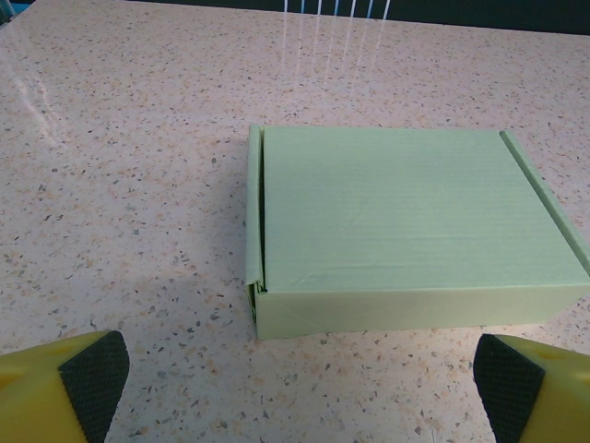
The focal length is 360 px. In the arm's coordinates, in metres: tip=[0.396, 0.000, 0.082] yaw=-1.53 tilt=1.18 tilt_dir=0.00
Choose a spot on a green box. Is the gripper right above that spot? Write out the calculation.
Green box: pixel (406, 230)
Going straight down, the gripper lands at: (285, 415)
Gap right in the picture ≈ 0.050 m
Gap up in the picture ≈ 0.067 m
Picture right, in the arm's axes = (cos(yaw), sin(yaw)) = (cos(-1.53), sin(-1.53)) = (0.041, -0.999)
Picture up, in the arm's axes = (-sin(yaw), cos(yaw)) = (0.999, 0.041)
Move = gap right · picture right + gap up · picture up = 0.050 · (0.041, -0.999) + 0.067 · (0.999, 0.041) = (0.069, -0.047) m
Goal = tip + move = (0.396, 0.000) + (0.069, -0.047) = (0.465, -0.047) m
Length of the move = √(0.069² + (-0.047)²) = 0.083 m
Lined up (within 0.02 m)? 0.083 ≥ 0.02, so no
